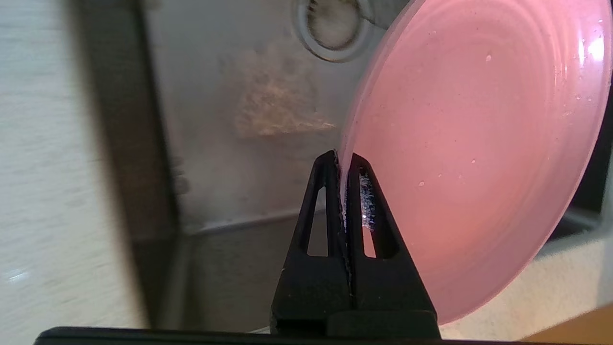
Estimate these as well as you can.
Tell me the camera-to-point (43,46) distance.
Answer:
6.0 inches from the camera.
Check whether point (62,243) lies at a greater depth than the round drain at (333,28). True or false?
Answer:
False
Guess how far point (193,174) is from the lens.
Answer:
It's roughly 15.1 inches from the lens.
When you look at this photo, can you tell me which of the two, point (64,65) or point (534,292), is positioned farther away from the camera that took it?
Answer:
Point (534,292) is the farther one.
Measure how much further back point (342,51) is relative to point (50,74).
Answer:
I'd say 10.4 inches.
